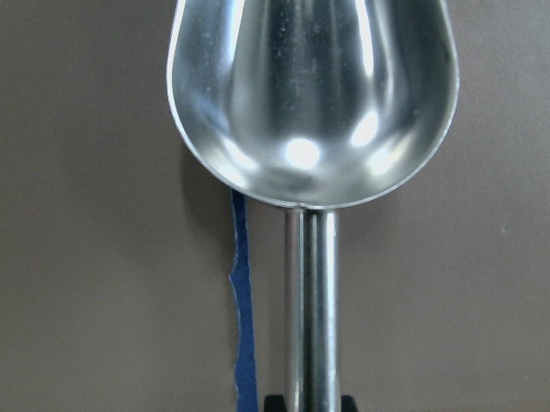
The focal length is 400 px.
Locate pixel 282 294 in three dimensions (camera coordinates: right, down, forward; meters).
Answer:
(0.003, 0.041, 0.182)

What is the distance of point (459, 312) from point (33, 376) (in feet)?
0.654

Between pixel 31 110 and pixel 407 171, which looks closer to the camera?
pixel 407 171

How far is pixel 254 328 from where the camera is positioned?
0.183 m

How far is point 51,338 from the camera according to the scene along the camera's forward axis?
0.596ft

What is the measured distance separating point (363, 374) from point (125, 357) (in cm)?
11.1

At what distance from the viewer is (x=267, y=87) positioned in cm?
14.5

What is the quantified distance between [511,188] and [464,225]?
0.027 metres

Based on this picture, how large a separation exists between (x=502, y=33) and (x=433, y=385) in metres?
0.164

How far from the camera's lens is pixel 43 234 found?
0.179 m

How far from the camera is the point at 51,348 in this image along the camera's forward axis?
182mm

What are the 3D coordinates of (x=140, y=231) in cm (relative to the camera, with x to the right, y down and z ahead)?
(-6.1, 1.2, 18.0)

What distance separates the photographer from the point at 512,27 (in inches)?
6.98

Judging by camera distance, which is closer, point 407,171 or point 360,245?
point 407,171

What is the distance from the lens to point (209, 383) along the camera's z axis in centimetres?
18.4

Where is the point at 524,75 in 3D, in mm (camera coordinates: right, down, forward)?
(112, -59, 179)

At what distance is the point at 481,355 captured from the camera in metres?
0.185

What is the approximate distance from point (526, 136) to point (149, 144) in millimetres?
171

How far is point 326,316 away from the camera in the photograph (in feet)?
0.391

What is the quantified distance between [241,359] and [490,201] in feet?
0.445

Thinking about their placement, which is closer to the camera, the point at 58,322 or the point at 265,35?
the point at 265,35
